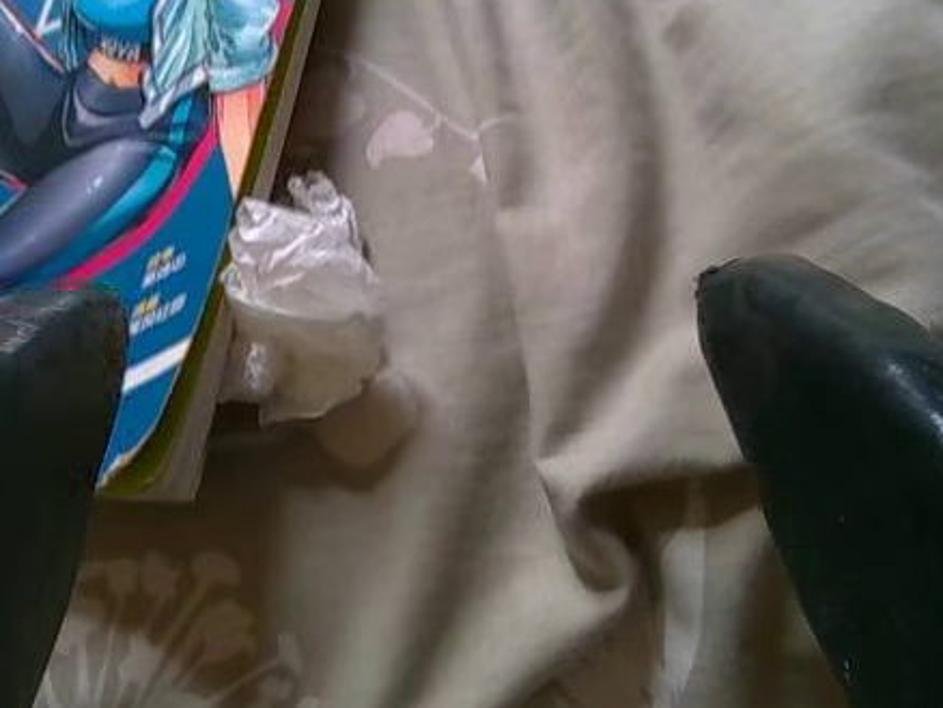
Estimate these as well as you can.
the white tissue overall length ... 0.052 m
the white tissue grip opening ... 0.030 m
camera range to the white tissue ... 0.173 m
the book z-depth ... 0.202 m
